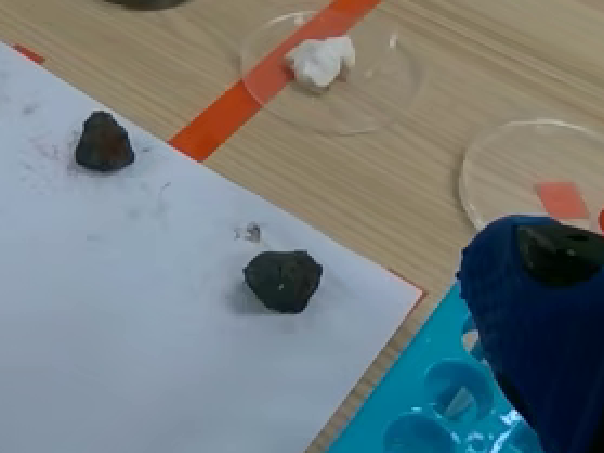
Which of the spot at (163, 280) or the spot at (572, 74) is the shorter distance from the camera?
The spot at (163, 280)
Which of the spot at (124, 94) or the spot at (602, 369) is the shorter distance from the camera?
The spot at (602, 369)
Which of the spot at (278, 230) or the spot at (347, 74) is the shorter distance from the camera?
The spot at (278, 230)
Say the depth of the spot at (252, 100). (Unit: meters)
0.414 m
